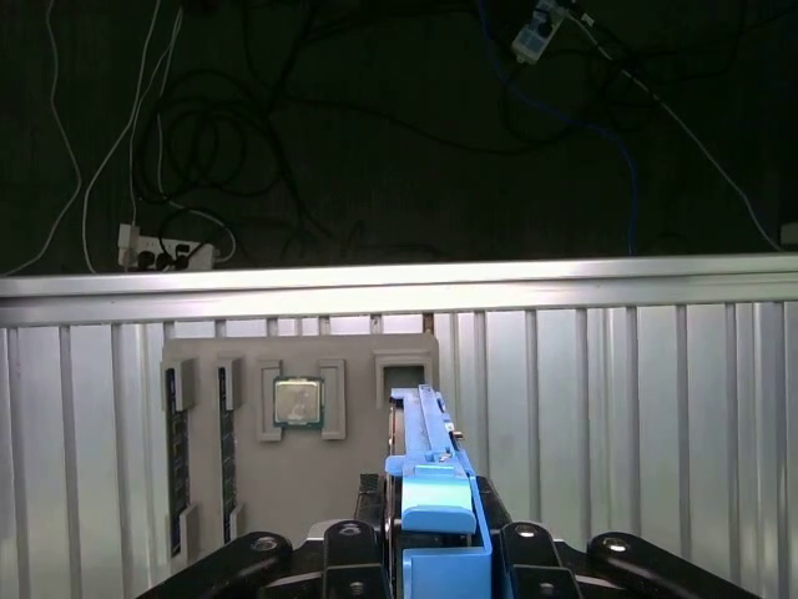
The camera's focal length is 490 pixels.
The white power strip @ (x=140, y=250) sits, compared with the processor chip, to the left in the photo.
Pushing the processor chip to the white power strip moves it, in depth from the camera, farther
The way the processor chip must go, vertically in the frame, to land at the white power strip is up.
